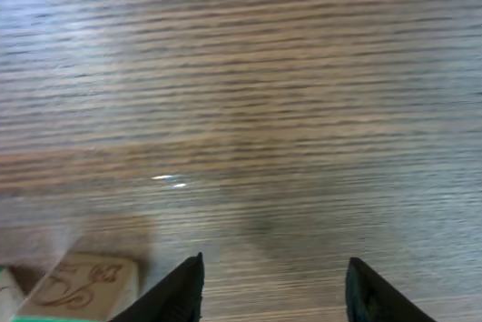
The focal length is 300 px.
The lateral and vertical move bringing the gripper in line with the green-faced cube @ x=78, y=282 is 8 centimeters left and 2 centimeters down.
In the pointing direction, the distance still to close between the jaws and the green-faced cube @ x=78, y=282 is 1 centimeter.
